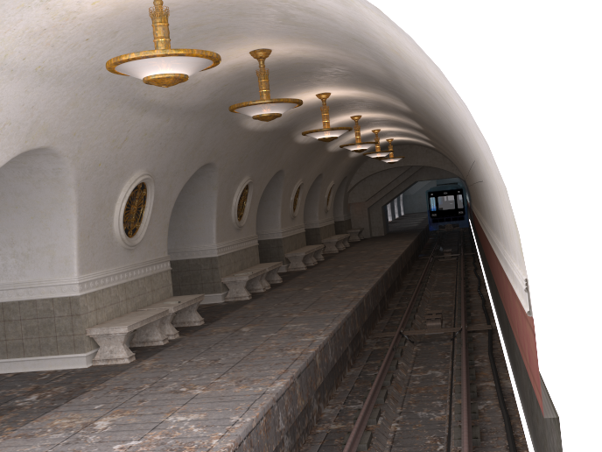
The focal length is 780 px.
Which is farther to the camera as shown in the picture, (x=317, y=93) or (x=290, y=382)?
(x=317, y=93)

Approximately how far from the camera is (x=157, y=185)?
12.9 m

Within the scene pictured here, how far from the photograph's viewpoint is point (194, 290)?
655 inches

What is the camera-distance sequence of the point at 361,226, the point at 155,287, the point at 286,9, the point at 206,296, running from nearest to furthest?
the point at 286,9, the point at 155,287, the point at 206,296, the point at 361,226

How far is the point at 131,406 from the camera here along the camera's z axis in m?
8.13

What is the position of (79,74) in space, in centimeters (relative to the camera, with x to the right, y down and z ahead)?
(-241, -165, 850)

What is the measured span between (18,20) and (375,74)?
558cm

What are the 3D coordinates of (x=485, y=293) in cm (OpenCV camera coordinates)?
(498, 183, 2087)

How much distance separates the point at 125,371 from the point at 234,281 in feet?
21.6

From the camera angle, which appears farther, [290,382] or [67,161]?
[67,161]

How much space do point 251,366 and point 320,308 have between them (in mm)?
4521

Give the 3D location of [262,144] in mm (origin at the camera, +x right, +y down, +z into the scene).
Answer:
(-865, -1826, 17288)

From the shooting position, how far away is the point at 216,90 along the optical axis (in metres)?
12.0

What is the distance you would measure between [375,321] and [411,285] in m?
7.13

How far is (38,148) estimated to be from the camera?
29.5 ft

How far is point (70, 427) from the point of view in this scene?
7.56 m

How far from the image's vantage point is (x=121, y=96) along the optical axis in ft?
32.1

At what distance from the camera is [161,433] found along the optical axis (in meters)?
7.02

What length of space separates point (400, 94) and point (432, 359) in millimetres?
4871

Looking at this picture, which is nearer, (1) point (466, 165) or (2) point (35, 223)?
(2) point (35, 223)

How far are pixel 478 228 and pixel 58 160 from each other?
1628 centimetres

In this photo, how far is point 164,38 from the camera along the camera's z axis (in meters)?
6.83

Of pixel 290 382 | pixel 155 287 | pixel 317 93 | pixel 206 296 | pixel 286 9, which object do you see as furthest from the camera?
pixel 206 296
